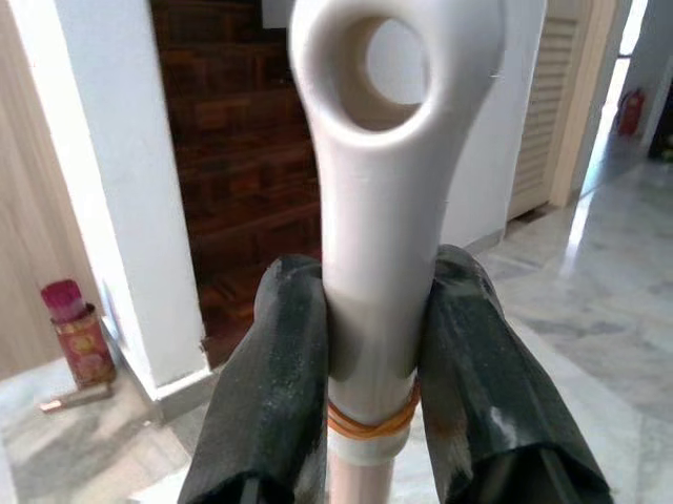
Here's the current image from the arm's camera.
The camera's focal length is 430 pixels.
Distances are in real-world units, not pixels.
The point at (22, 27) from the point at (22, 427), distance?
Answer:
Roughly 90.8 centimeters in a straight line.
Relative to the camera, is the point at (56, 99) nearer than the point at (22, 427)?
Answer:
yes
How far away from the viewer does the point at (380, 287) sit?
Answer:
Maybe 7.2 centimeters.
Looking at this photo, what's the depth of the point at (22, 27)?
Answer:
Looks like 86.9 centimeters.
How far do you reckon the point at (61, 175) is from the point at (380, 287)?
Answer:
Around 124.7 centimeters, point to point.
